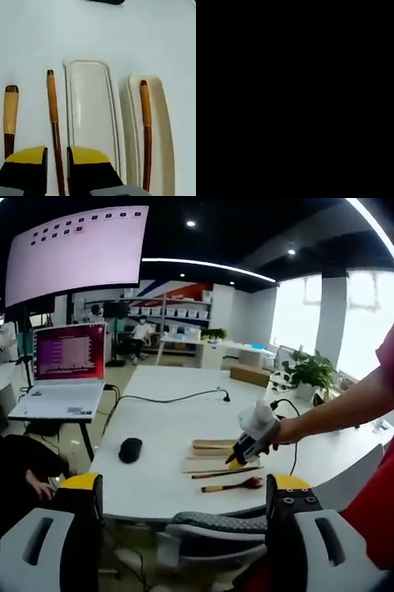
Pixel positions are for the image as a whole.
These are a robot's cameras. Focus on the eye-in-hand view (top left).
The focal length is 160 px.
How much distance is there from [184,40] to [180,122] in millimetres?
182

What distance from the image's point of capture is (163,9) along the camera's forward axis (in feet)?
1.07

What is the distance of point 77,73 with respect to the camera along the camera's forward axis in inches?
7.84

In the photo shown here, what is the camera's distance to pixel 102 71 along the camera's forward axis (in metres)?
0.21

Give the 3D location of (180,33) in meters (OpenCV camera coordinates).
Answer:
(0.186, -0.126, 0.307)

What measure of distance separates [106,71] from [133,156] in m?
0.11

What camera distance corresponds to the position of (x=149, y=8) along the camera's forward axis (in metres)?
0.31

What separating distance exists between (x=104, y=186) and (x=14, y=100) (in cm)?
13.1

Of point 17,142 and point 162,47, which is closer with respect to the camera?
point 17,142

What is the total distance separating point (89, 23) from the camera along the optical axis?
23.7cm

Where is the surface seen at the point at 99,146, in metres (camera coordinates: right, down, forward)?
(0.003, 0.053, 0.176)

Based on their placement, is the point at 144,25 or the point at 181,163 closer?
the point at 181,163

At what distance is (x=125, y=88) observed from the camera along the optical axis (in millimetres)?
213

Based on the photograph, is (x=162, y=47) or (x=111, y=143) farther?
(x=162, y=47)

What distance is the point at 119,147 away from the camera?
0.18 m

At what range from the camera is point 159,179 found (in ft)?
0.58

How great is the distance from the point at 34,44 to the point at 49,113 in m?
0.10
